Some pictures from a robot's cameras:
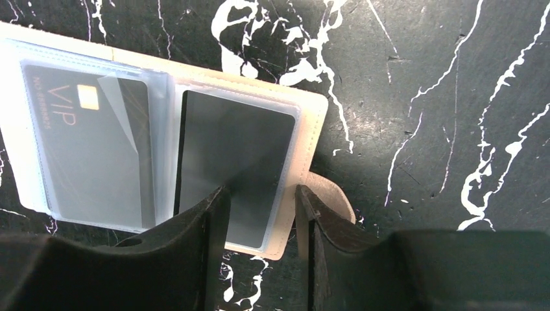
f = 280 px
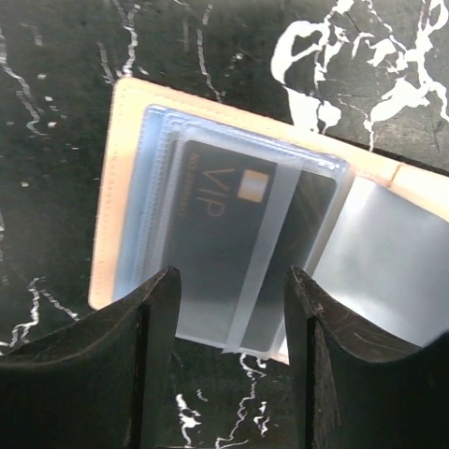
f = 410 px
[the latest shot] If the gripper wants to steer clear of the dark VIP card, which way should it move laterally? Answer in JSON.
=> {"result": "left"}
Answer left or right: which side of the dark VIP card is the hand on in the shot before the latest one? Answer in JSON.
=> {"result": "right"}
